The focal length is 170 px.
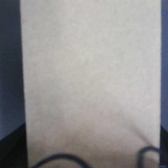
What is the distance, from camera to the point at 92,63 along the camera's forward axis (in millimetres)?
82

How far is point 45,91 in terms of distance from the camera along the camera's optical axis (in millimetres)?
81

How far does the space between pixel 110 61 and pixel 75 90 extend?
0.022 metres

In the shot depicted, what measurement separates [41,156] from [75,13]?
0.216 feet

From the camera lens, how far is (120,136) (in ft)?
0.255

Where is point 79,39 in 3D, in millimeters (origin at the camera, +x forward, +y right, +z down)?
(81, -2, -21)

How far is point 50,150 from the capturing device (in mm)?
78

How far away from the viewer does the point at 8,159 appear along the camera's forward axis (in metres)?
0.073

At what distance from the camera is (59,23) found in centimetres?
7.9

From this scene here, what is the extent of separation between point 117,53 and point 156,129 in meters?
0.039

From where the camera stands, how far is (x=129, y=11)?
0.250 ft

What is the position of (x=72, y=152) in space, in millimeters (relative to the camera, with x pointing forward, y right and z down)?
(77, -5, 30)

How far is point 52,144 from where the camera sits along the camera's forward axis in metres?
0.079

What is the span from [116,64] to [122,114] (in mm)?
23

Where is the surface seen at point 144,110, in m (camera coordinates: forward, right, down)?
(0.078, 0.027, 0.012)

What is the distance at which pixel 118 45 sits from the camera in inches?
3.10

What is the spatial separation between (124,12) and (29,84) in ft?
0.178
